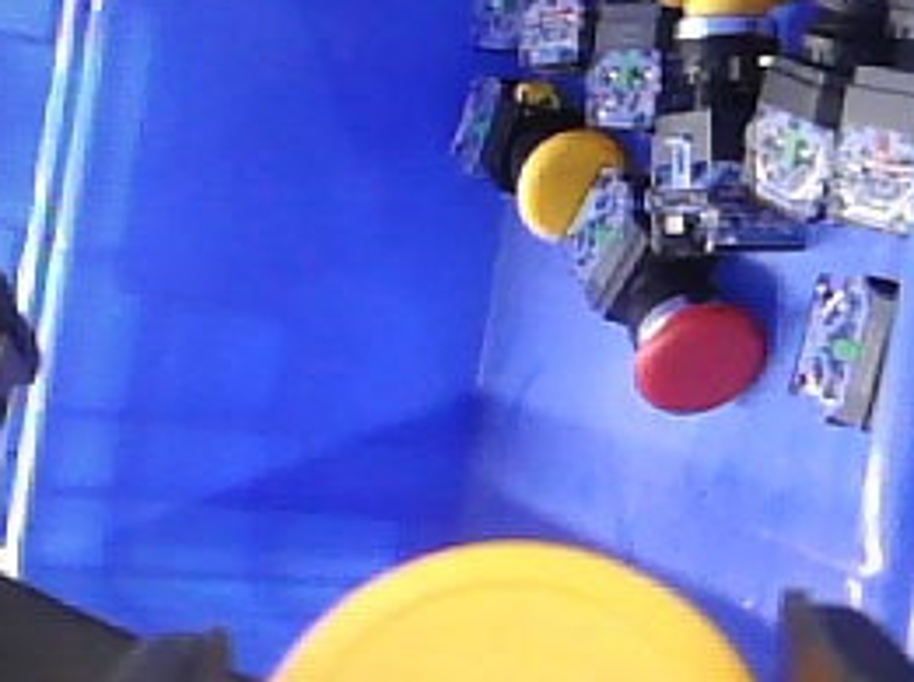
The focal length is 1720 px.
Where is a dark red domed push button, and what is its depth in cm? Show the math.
Position in the image: (698, 361)
Endpoints: (639, 356), (765, 356)
Span in pixels = 765 - 639 = 126 px
Physical span ≈ 3.5 cm
Depth = focal length × physical span / span in pixels = 1720 × 3.5 / 126 = 47.8 cm
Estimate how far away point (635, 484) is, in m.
0.53
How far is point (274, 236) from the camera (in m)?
0.59
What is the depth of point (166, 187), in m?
0.57
